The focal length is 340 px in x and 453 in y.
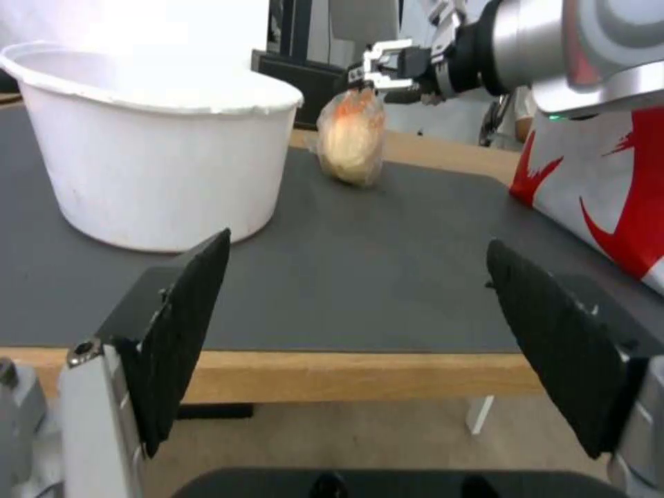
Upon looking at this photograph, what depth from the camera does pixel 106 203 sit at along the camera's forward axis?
25.1cm

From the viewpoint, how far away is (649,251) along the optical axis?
1.148ft

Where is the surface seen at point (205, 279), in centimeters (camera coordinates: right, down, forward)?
(-4.1, 0.7, 10.9)

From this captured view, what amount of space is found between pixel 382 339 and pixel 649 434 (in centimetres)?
17.3

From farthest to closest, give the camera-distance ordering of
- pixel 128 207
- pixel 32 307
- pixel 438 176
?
1. pixel 438 176
2. pixel 128 207
3. pixel 32 307

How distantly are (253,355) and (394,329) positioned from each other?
0.343 feet

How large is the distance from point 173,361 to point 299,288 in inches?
7.18

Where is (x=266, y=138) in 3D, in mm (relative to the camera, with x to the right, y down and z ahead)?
(-52, -68, 271)

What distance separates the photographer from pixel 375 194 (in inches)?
18.03

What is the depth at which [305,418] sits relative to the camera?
123.7cm

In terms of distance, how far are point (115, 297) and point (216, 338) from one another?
0.252 ft

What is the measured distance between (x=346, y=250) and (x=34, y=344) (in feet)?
0.77

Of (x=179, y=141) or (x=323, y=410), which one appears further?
(x=323, y=410)

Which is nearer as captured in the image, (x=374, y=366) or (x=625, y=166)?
(x=374, y=366)

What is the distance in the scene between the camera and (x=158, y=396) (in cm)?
8.3

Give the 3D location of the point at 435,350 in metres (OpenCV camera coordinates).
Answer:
(0.076, 0.055, 0.245)

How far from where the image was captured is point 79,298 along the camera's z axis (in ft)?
0.72

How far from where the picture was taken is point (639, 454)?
0.247 feet

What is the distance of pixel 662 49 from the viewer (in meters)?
0.23

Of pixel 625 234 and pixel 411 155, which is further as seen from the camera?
pixel 411 155

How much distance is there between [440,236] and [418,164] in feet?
0.85

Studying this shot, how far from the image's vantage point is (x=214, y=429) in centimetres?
114.7

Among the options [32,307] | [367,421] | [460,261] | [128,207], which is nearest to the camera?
[32,307]
